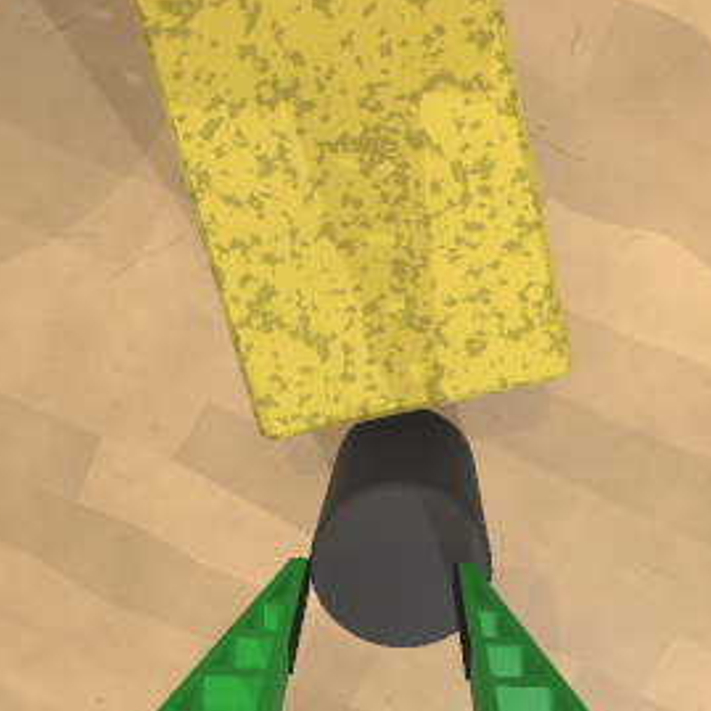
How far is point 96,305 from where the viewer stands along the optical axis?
19.4cm

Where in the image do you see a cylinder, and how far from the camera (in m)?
(400,529), 0.151 m

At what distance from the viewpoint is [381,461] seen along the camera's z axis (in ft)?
0.527

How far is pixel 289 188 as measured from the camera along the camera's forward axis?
0.145 meters

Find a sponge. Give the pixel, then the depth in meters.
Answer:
[352, 138], 0.141 meters

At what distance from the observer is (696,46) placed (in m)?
0.164

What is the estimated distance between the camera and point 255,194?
0.146 metres

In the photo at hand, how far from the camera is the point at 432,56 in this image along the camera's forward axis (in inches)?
5.33

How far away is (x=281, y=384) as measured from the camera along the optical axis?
156 millimetres
